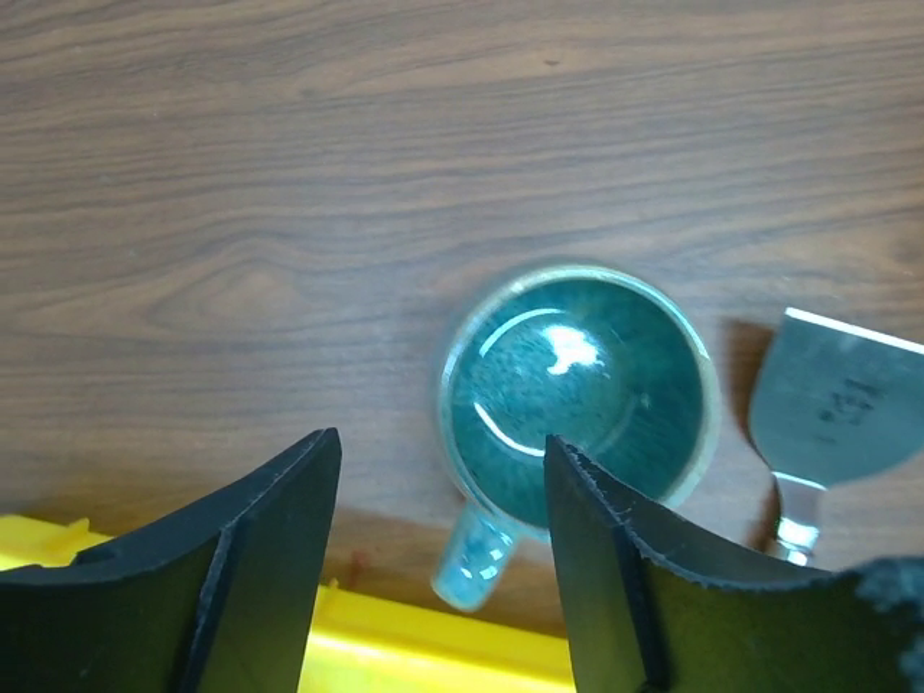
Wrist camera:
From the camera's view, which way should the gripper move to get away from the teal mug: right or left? Left
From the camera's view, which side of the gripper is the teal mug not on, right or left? Left
